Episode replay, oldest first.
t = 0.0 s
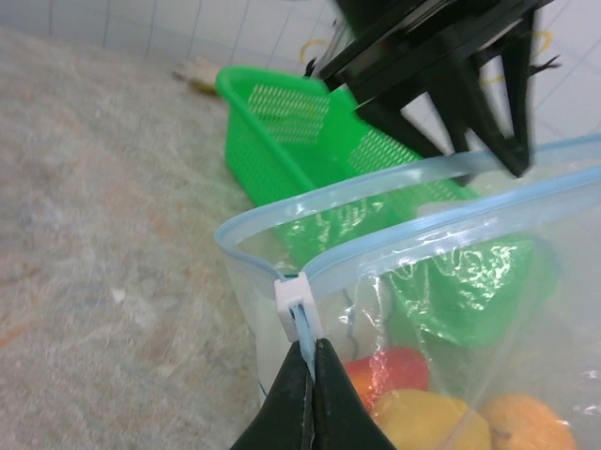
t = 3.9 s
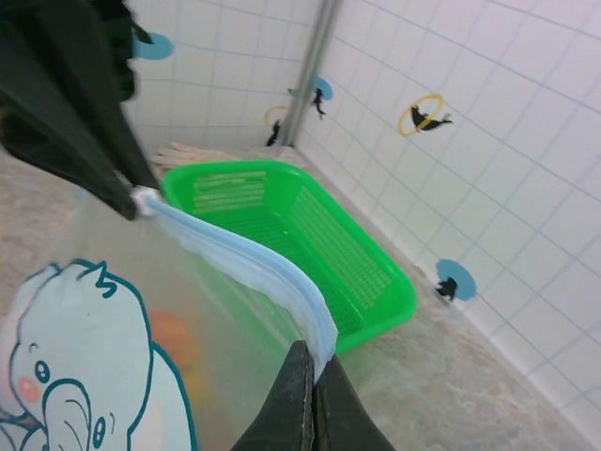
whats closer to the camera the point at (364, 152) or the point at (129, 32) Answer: The point at (129, 32)
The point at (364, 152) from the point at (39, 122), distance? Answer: 0.743 m
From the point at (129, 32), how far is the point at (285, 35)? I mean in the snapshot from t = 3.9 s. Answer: 0.723 m
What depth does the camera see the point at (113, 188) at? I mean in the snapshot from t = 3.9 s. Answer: 0.139 m
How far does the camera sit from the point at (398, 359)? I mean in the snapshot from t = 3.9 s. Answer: 0.537 m
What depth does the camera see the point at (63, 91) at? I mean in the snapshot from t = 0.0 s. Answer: 0.409 m
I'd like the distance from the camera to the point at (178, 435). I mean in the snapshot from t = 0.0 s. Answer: 0.216 m
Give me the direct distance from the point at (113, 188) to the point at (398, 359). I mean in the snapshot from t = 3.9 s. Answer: 0.497 m
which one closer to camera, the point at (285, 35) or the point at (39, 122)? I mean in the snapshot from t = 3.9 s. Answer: The point at (39, 122)
